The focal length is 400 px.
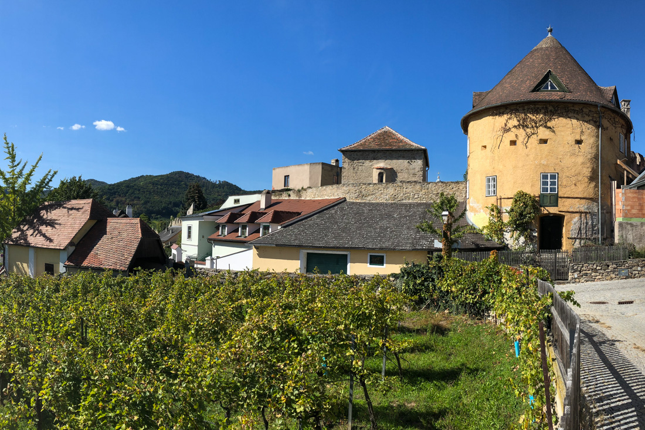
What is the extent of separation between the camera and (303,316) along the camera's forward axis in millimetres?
6059

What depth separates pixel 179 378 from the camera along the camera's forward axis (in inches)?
178

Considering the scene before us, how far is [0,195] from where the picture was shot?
2928cm

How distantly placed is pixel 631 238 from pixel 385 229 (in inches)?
492

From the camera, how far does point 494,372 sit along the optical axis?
816cm

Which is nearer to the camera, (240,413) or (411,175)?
(240,413)

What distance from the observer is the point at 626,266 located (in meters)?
17.6

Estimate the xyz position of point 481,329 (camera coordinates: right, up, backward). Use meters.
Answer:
(4.80, -3.44, -11.94)

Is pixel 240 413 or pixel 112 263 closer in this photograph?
pixel 240 413

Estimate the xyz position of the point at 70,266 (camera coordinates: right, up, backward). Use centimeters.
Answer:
(-1336, -272, -2094)

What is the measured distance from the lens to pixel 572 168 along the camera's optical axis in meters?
21.7

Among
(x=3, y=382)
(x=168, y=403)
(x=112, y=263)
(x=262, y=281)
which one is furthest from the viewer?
(x=112, y=263)

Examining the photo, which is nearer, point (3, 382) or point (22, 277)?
point (3, 382)

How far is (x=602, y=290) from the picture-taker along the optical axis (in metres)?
14.9

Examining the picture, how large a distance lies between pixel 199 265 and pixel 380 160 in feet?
60.6

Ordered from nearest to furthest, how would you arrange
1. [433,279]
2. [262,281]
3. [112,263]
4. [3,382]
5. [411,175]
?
[3,382] → [262,281] → [433,279] → [112,263] → [411,175]

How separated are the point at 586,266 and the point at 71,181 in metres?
54.6

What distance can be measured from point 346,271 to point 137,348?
1503 centimetres

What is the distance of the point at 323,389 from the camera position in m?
5.10

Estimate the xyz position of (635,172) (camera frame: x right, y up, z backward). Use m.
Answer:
(17.63, 2.40, -22.30)

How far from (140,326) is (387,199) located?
2630 cm

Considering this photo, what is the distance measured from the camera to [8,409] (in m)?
5.93

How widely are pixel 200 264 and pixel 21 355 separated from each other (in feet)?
71.0
